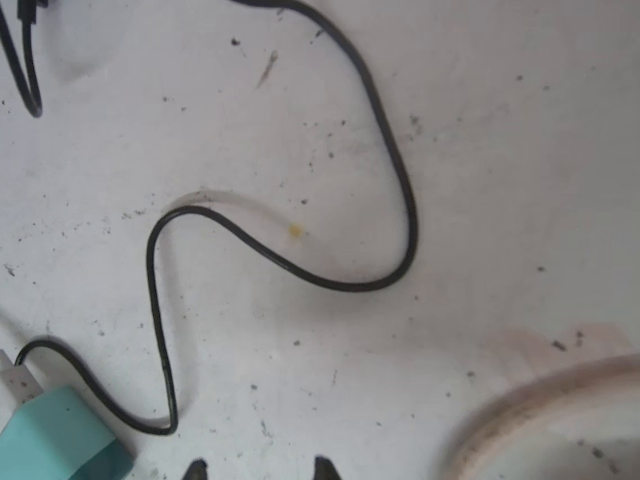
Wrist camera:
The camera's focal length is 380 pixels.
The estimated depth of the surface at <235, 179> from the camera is 13.0 cm.
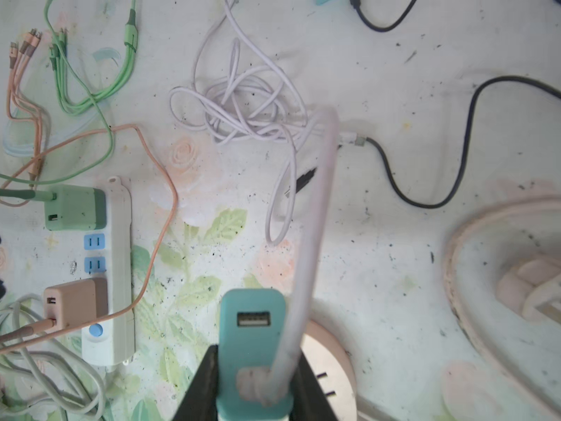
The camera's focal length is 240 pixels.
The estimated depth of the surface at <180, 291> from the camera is 24.1 cm.
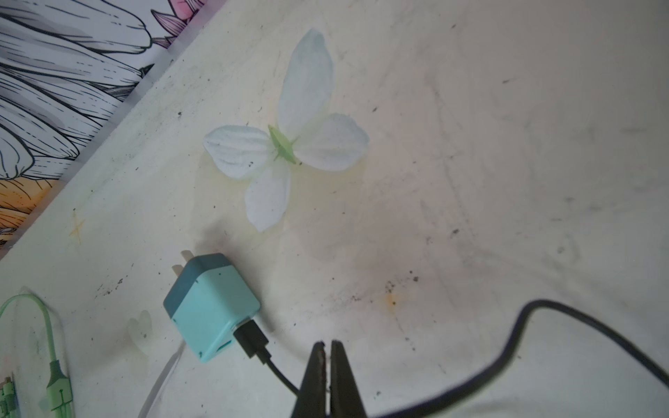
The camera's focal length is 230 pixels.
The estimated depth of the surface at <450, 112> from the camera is 10.9 cm.
